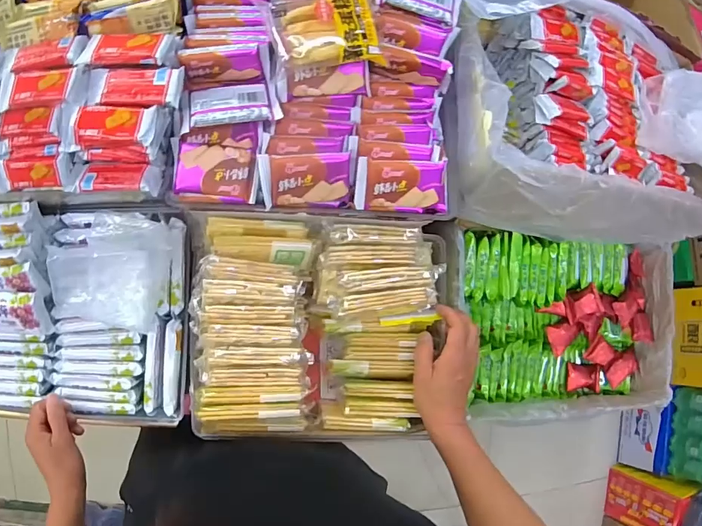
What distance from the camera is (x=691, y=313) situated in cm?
126.5

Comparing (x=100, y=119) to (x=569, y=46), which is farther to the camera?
(x=569, y=46)

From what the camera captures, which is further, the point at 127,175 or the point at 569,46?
the point at 569,46

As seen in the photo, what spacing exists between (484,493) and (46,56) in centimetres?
60.6

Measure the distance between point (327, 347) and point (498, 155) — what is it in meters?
0.311

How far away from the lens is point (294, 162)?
1.369 ft

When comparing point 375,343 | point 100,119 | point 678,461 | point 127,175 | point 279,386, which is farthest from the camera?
point 678,461

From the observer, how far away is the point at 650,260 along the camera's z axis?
702 millimetres

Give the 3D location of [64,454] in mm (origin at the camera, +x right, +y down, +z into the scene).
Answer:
(-305, 194, 389)

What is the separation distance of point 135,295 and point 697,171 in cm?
81.1

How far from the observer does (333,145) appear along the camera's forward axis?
1.434ft

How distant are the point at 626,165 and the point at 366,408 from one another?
484 mm

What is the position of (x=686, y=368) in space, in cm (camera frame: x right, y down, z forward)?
(119.4, 32.0, 127.8)

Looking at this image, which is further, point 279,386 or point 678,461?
point 678,461

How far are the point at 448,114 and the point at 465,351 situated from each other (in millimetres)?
274

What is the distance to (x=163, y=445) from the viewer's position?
18.14 inches

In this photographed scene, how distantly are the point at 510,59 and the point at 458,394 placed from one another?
48.1cm

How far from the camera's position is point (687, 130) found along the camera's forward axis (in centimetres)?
49.1

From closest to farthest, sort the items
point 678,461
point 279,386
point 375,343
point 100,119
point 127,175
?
point 100,119 → point 127,175 → point 279,386 → point 375,343 → point 678,461

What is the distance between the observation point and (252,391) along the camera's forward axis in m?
0.437

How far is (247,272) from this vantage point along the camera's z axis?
1.532ft

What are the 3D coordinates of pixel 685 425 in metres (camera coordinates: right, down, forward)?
(1.212, 0.527, 1.253)

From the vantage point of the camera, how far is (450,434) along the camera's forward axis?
46.1cm
